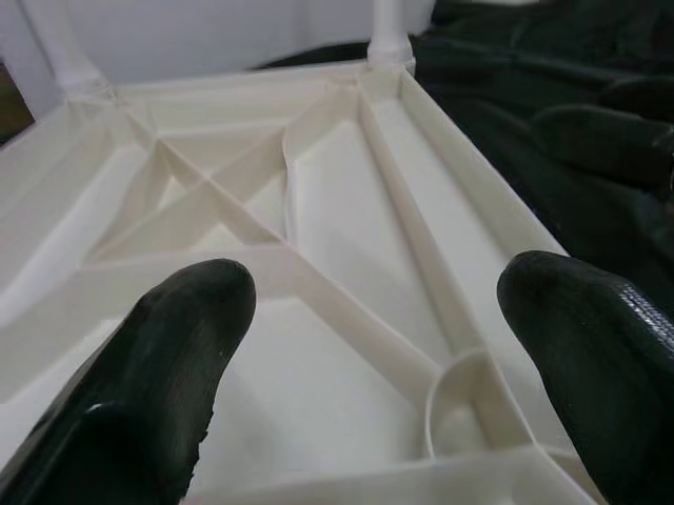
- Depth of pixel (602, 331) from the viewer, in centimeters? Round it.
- 7 centimeters
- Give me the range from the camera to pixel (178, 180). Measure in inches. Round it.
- 11 inches
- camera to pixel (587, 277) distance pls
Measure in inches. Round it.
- 3 inches
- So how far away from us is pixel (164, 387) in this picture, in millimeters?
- 62 millimeters
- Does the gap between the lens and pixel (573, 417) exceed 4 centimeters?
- Yes
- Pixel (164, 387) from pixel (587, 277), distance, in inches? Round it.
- 3 inches
